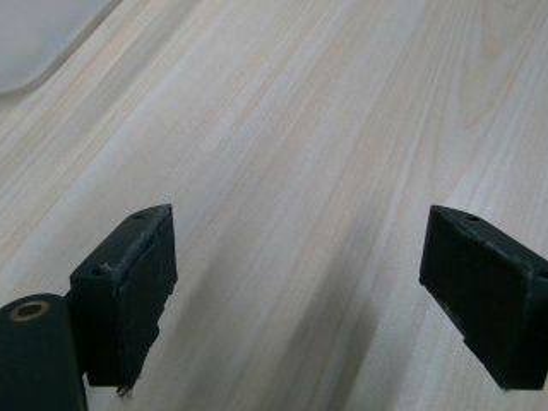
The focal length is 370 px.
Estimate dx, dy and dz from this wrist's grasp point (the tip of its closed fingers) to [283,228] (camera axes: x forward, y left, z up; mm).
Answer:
(20, 4, -1)

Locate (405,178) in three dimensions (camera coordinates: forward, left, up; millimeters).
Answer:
(145, -51, 10)

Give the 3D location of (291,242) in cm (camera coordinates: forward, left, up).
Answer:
(13.2, -0.6, -1.3)

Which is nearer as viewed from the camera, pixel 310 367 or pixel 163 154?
pixel 310 367

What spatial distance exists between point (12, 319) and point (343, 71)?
147 millimetres

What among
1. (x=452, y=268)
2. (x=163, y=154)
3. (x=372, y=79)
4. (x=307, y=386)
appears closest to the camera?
(x=452, y=268)

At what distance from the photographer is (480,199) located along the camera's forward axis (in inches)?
5.69

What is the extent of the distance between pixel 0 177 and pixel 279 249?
103 mm

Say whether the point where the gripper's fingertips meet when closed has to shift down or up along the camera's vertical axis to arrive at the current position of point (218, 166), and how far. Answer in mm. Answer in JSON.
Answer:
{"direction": "up", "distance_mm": 22}

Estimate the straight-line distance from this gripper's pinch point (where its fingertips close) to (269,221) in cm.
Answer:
2.2

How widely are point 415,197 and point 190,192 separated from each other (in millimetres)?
84

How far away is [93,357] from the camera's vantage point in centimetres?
6.7

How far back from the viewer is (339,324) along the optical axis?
123mm

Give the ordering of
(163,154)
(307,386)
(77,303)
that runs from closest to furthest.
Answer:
(77,303) → (307,386) → (163,154)

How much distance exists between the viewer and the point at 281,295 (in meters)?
0.12

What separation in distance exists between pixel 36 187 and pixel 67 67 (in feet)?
0.18

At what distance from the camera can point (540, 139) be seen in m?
0.16

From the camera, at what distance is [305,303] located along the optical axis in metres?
0.12

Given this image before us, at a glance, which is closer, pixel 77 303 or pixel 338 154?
pixel 77 303

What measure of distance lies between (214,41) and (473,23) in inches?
4.92

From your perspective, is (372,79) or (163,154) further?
(372,79)

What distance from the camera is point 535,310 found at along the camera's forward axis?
2.66 inches

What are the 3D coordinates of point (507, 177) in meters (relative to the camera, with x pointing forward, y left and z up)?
(0.149, -0.093, 0.011)

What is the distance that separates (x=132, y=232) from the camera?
79mm

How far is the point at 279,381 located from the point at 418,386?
0.04m

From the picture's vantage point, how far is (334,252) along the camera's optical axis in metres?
0.13

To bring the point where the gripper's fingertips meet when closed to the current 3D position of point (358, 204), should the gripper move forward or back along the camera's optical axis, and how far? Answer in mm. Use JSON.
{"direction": "forward", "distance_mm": 26}
